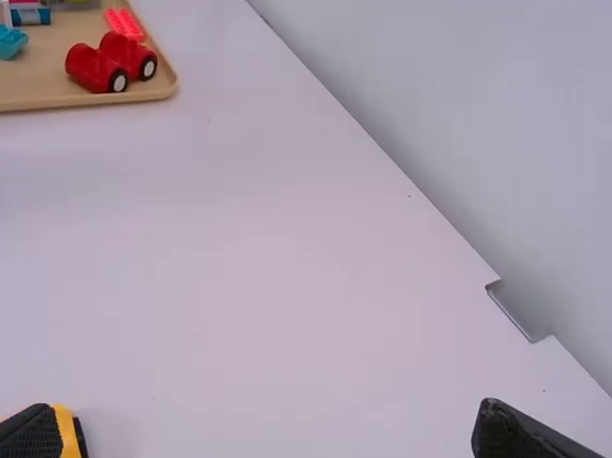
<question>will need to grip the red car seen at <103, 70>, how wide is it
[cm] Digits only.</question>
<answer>9.0</answer>
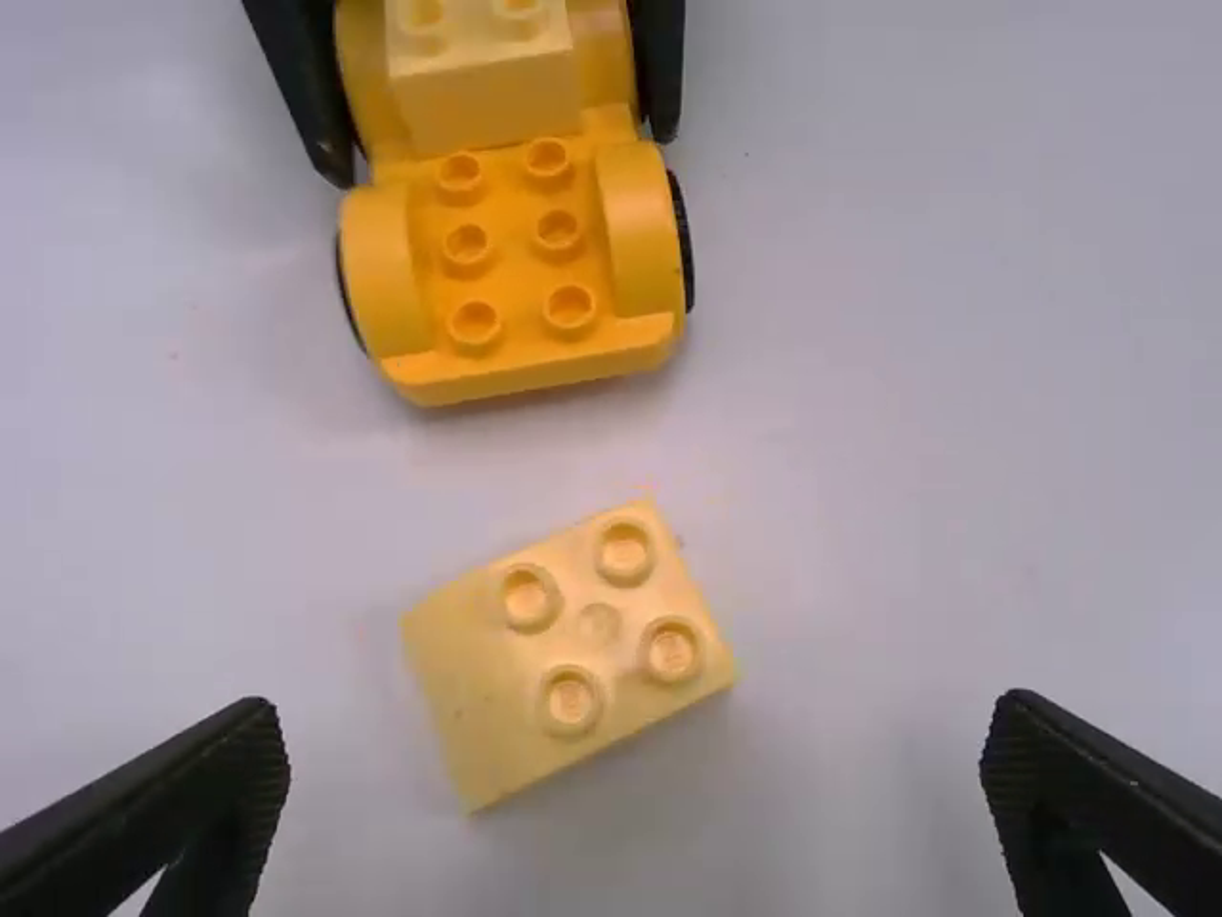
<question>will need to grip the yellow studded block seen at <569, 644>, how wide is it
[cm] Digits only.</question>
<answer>3.1</answer>
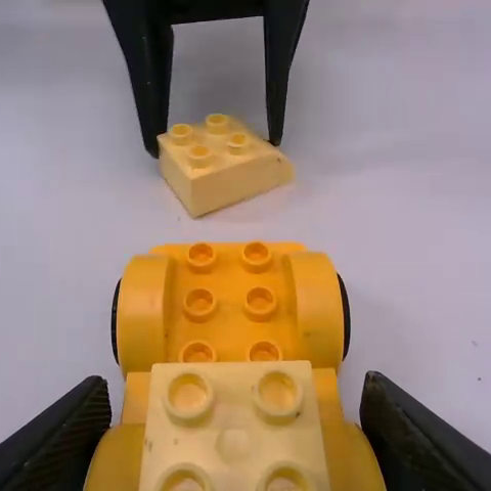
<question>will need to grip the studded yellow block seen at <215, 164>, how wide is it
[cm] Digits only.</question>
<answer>4.4</answer>
